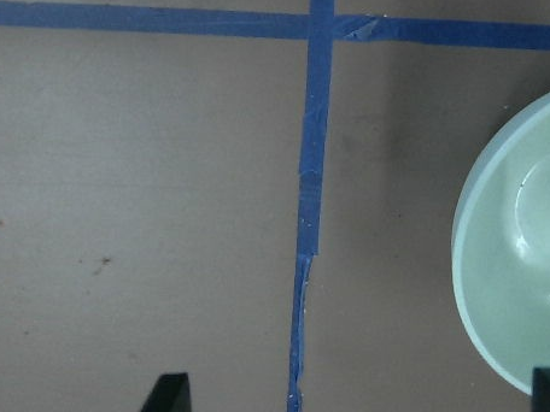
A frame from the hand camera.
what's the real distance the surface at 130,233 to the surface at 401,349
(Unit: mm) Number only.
141
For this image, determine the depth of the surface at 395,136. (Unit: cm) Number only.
23.8
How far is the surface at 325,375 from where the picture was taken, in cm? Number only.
28.3
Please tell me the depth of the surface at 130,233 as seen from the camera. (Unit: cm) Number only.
26.3
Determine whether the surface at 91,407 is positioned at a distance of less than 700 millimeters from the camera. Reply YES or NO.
YES
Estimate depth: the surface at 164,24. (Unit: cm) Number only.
22.9
